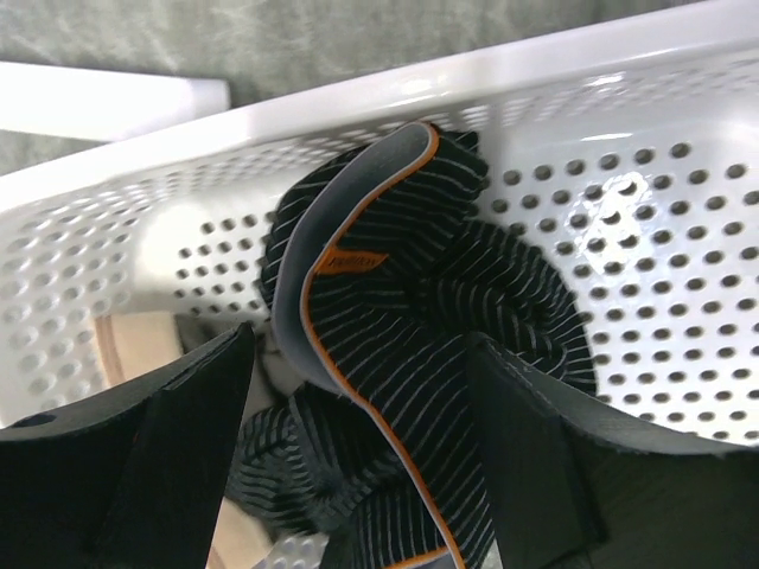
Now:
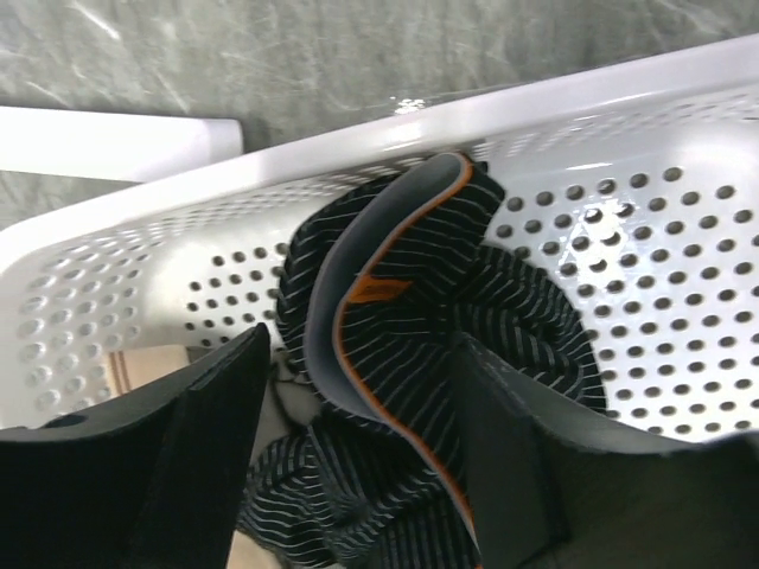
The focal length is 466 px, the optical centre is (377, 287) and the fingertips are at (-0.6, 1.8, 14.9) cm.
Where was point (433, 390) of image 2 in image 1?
[400, 365]
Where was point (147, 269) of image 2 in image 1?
[136, 234]
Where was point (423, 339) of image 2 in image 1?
[400, 313]
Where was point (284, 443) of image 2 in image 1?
[268, 414]
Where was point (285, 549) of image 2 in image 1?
[270, 516]
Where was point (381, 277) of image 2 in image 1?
[351, 249]
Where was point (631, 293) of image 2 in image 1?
[630, 275]
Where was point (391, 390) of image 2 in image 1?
[356, 363]
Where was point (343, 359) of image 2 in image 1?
[310, 330]
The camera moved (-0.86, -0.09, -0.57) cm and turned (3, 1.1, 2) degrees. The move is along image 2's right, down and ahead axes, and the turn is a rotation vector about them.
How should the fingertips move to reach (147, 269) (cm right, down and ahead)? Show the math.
Match in image 1: (136, 234)
Lens distortion: small
Corrected for the turn = (136, 234) rotated by (-3, -1.1, -2) degrees = (124, 267)
Shift in x = 124 - 147 = -23 px
Pixels from centre = 124 - 377 = -253 px
Depth = (focal length * move right - pixels from centre * move ahead) / shift = (466 * (-0.86) - (-253) * (-0.57)) / (-23) = (-400.76 - 144.21) / (-23) = -544.97 / (-23) = 23.7 cm
Right of the camera = (x - centre x) * depth / focal length = (147 - 377) * 23.7 / 466 = -11.7 cm
Down from the camera = (y - centre y) * depth / focal length = (269 - 287) * 23.7 / 466 = -0.9 cm
From the fingertips = (right, down, depth) - fingertips = (-11.7, -0.9, 23.7) - (-0.6, 1.8, 14.9) = (-11.1, -2.7, 8.8) cm
If I closed now, would that point be between the fingertips? no
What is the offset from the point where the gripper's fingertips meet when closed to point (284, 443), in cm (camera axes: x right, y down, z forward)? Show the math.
Match in image 1: (268, 414)
Lens distortion: small
Corrected for the turn = (268, 414) rotated by (-3, -1.1, -2) degrees = (262, 445)
Shift in x = 262 - 284 = -22 px
Pixels from centre = 262 - 377 = -115 px
Depth = (focal length * move right - pixels from centre * move ahead) / shift = (466 * (-0.86) - (-115) * (-0.57)) / (-22) = (-400.76 - 65.55) / (-22) = -466.31 / (-22) = 21.2 cm
Right of the camera = (x - centre x) * depth / focal length = (284 - 377) * 21.2 / 466 = -4.2 cm
Down from the camera = (y - centre y) * depth / focal length = (443 - 287) * 21.2 / 466 = 7.1 cm
From the fingertips = (right, down, depth) - fingertips = (-4.2, 7.1, 21.2) - (-0.6, 1.8, 14.9) = (-3.6, 5.3, 6.3) cm
If I closed now, would that point be between the fingertips? no
